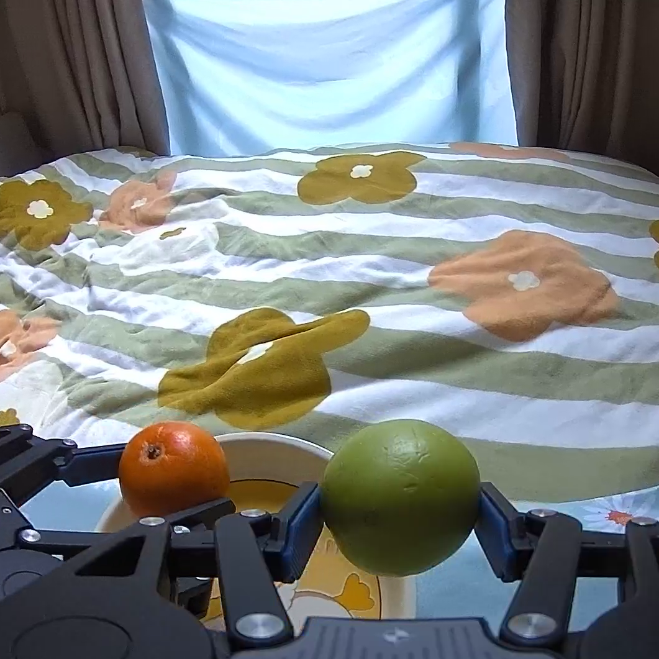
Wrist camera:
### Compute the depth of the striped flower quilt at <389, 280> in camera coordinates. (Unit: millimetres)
709 mm

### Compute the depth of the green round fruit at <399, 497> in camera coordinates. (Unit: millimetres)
117 mm

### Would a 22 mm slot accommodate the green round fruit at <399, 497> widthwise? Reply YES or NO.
NO

